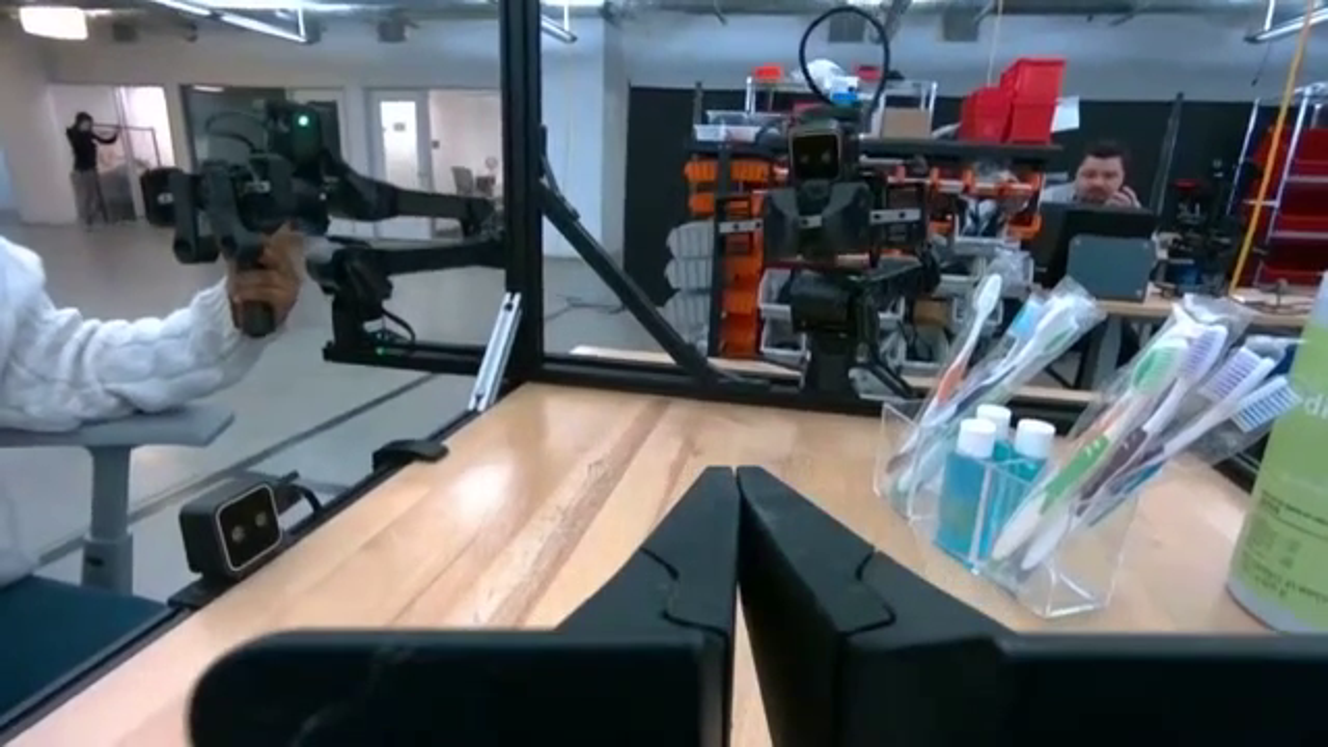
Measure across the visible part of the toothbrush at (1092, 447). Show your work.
Physical size ≈ 16.6 cm
Edges: (1001, 559), (1180, 341)
Size in pixels = √((1180 - 1001)² + (559 - 341)²) = 282 px
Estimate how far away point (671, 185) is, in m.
4.584
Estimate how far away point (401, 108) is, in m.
4.768
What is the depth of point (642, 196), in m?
4.719
